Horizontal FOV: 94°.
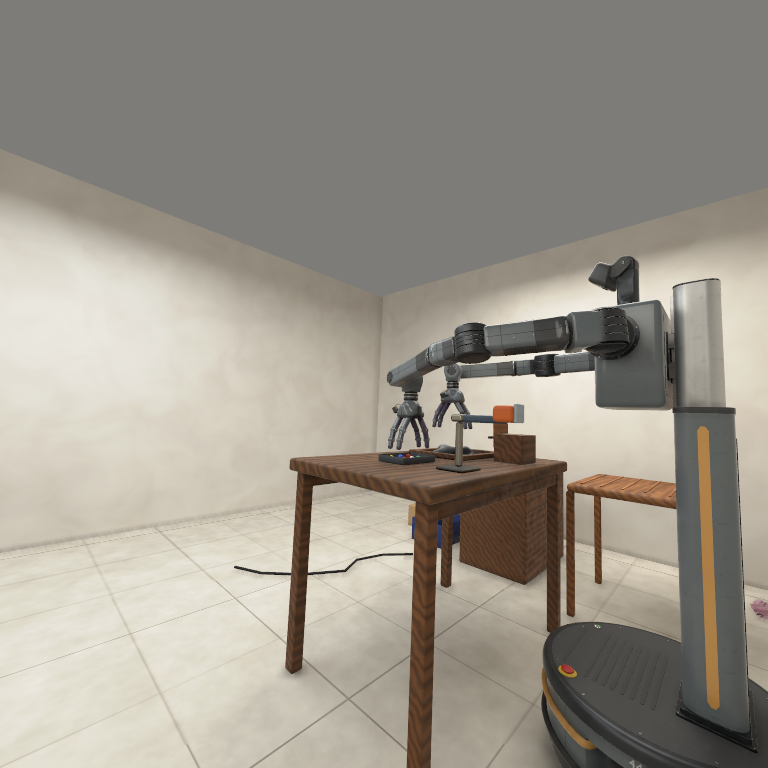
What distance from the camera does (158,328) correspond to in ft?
9.668

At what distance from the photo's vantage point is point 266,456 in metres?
3.599

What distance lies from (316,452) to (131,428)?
70.46 inches

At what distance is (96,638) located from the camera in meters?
1.482

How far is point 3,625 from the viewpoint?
60.66 inches

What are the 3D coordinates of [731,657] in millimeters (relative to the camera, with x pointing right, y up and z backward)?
(818, -644, -839)

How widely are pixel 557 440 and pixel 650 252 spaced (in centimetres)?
166.2

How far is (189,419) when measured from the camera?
309.5cm

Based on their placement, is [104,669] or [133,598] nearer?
[104,669]

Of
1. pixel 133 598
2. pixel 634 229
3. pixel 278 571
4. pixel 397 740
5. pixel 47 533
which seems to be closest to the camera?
pixel 397 740

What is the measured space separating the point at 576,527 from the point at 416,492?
2.660 m

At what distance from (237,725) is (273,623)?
1.784 ft

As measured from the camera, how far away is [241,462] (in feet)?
11.195

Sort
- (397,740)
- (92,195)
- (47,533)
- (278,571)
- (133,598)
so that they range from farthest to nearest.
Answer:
(92,195) > (47,533) > (278,571) > (133,598) > (397,740)

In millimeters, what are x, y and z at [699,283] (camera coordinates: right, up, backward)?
(844, 269, -954)

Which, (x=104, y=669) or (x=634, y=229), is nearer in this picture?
(x=104, y=669)

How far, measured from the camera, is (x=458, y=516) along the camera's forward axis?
303.7 cm

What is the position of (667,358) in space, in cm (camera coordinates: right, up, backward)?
(80.7, 7.3, -101.5)

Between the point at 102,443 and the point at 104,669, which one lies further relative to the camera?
the point at 102,443

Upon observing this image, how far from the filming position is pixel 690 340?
37.62 inches

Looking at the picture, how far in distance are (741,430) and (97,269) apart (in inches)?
183.66

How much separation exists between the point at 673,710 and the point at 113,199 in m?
4.060

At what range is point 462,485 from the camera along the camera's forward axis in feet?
3.443
